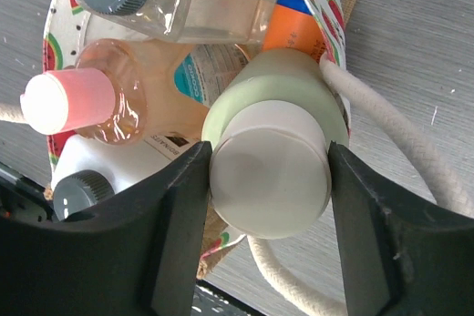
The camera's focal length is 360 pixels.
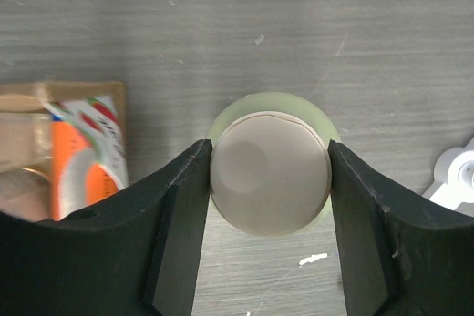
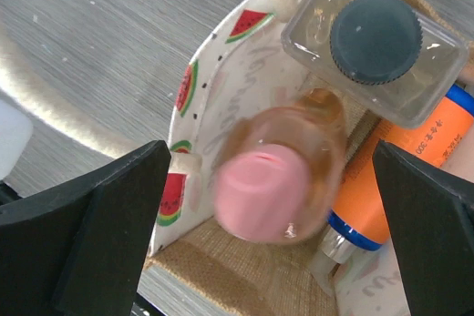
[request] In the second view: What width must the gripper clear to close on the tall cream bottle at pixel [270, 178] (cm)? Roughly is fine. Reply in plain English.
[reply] roughly 4 cm
